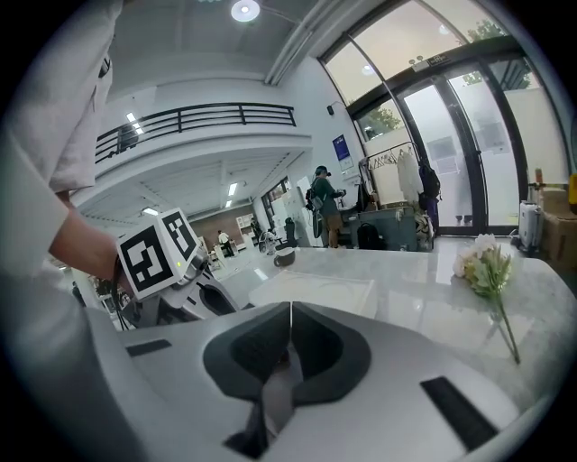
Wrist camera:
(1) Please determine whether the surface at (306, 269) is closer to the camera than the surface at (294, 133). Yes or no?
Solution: Yes
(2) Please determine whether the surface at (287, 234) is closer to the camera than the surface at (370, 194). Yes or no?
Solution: No
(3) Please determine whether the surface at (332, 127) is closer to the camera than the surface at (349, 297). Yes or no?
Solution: No
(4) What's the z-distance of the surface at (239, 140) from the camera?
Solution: 2.16 meters
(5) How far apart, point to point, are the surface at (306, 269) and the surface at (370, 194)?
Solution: 2.29 meters
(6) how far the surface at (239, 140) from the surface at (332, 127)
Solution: 1.88 meters
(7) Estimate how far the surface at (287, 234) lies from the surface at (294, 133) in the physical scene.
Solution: 2.57 meters
